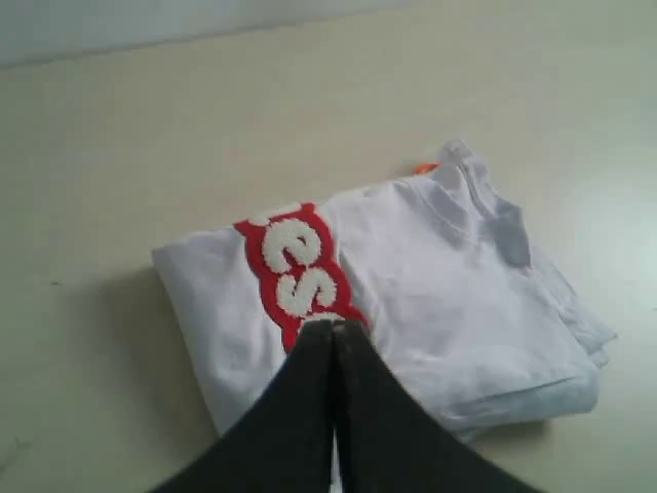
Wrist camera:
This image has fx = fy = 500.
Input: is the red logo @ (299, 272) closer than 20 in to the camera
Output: yes
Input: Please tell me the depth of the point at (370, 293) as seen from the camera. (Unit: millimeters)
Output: 391 mm
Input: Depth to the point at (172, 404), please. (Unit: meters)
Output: 0.345 m
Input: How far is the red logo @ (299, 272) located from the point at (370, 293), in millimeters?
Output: 58 mm
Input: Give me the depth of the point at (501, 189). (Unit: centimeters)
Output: 51.6 cm
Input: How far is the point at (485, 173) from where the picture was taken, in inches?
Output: 18.5 in
